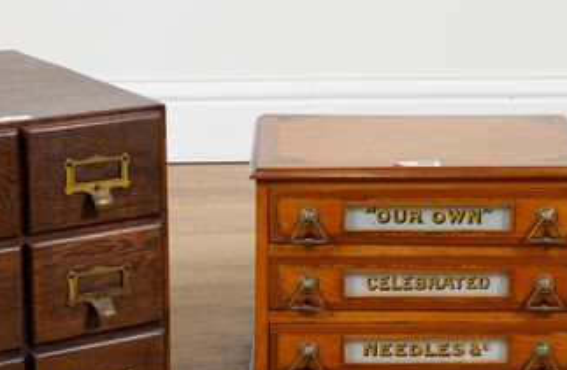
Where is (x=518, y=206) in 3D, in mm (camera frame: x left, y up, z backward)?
(-367, -33, -2905)

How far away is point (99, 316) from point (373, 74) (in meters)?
2.25

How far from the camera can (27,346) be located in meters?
2.75

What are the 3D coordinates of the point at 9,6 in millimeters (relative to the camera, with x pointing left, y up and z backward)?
(716, 468, -4825)

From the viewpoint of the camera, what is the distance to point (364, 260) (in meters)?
2.91

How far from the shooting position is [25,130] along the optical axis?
8.71 feet

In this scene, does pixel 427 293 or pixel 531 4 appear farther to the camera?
pixel 531 4

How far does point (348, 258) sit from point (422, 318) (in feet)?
0.50

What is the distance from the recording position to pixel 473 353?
296cm

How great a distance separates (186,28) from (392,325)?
6.87 ft

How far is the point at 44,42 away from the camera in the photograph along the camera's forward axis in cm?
486

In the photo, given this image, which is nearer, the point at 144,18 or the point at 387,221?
the point at 387,221

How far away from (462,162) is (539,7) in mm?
2079

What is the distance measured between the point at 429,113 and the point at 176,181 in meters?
0.72

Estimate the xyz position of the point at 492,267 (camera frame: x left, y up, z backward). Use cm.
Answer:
(-33, -13, -293)

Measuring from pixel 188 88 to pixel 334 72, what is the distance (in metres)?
0.39

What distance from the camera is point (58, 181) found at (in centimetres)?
270

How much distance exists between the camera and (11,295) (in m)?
2.70

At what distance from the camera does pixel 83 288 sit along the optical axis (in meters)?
2.78

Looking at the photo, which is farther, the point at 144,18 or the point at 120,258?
the point at 144,18

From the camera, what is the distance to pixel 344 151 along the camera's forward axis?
9.82 ft
